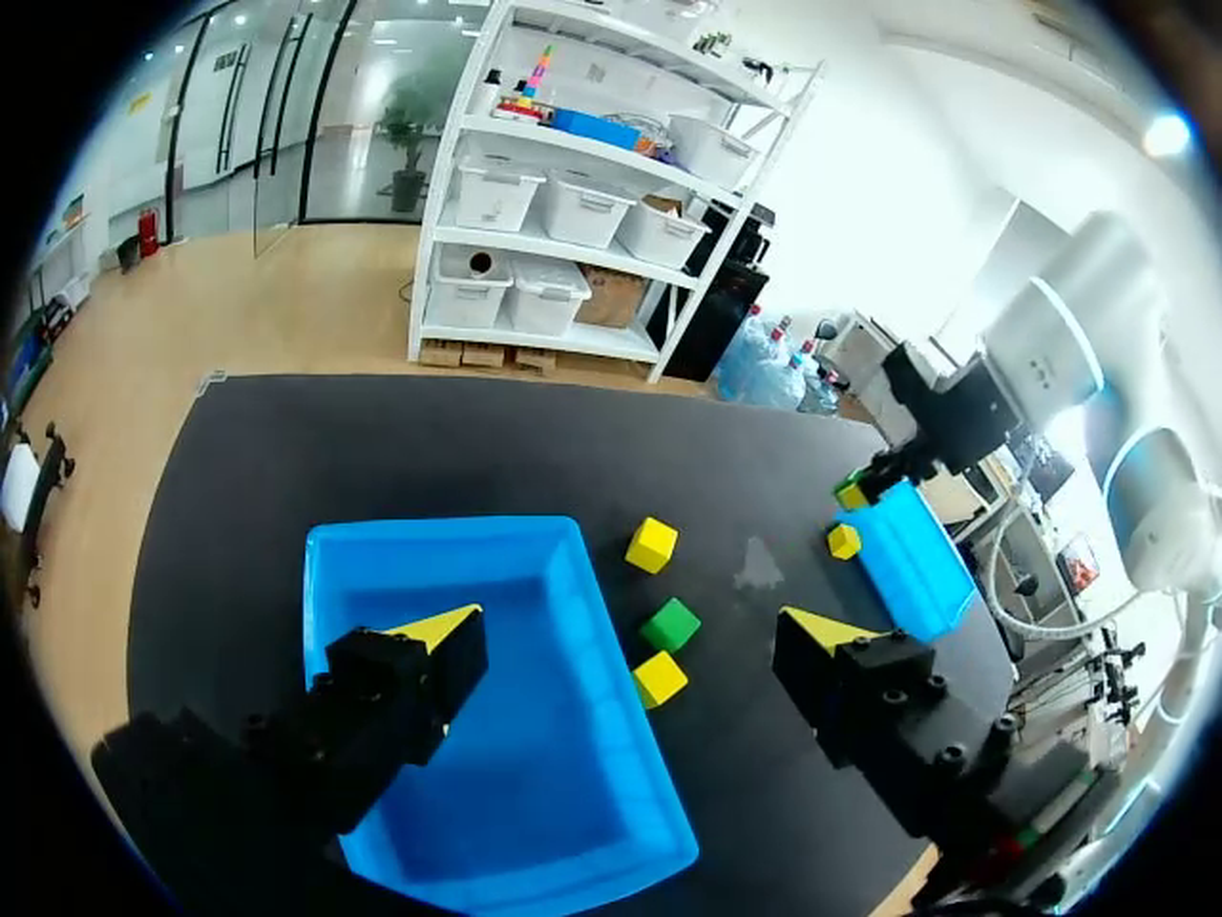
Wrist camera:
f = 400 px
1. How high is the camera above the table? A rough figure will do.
~0.28m
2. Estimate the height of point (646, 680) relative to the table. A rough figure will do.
~0.03m
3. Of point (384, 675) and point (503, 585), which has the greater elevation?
point (384, 675)
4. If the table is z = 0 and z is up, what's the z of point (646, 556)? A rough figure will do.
~0.02m
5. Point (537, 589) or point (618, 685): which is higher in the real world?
point (618, 685)
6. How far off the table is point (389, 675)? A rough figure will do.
~0.19m
